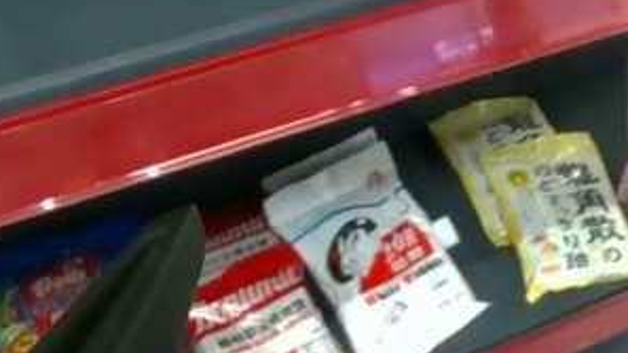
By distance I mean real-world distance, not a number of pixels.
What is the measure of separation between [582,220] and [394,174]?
0.20 meters

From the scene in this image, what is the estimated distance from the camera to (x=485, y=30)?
1.023ft

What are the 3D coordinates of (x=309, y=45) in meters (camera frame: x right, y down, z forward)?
(-0.001, -0.053, 0.295)

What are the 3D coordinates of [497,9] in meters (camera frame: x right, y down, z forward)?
(0.082, -0.074, 0.309)

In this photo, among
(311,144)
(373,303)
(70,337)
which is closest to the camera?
(70,337)

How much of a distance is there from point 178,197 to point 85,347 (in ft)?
2.20

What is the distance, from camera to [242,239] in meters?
0.72

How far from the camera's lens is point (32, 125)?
0.28m

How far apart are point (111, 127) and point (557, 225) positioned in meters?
0.51

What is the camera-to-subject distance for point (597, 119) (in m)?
0.79

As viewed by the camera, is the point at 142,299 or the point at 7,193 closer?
the point at 142,299

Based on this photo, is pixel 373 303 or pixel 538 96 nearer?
pixel 373 303

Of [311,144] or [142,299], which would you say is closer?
[142,299]

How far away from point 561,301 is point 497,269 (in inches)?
2.78

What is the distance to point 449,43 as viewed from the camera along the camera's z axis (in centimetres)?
30.9

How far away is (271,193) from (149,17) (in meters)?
0.47

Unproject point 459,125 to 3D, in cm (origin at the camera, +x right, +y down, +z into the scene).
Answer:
(16.8, -5.8, 79.2)

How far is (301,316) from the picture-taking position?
0.64 meters

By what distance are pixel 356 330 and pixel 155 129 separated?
388 mm

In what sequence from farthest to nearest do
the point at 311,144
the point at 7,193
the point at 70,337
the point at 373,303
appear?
the point at 311,144
the point at 373,303
the point at 7,193
the point at 70,337

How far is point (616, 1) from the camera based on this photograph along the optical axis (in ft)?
1.07

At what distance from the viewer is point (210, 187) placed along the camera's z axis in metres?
0.76

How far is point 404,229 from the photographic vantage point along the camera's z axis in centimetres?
67.1
